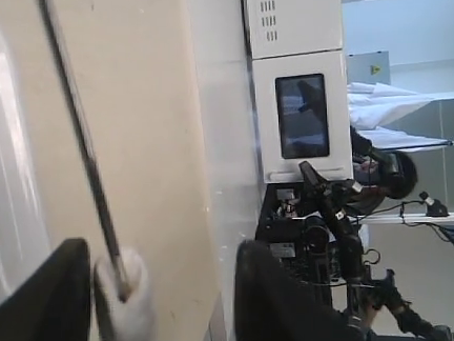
Operator: How far do I shift left or right to line up with the skewer at 66,86 in centimetres?
Robot: 6.4 left
